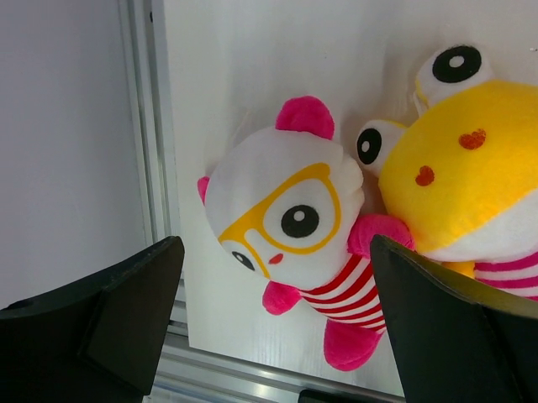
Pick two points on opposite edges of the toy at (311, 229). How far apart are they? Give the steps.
True size: about 17.3 cm
Edges: (247, 137), (383, 332)
Apparent size = sqrt((383 - 247)^2 + (332 - 137)^2) = 238 px
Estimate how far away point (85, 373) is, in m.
0.076
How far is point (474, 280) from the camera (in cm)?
8.8
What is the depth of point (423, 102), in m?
0.197
